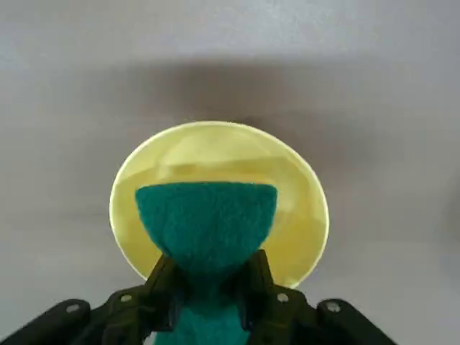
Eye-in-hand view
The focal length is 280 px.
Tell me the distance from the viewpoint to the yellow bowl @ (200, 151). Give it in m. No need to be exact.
0.18 m
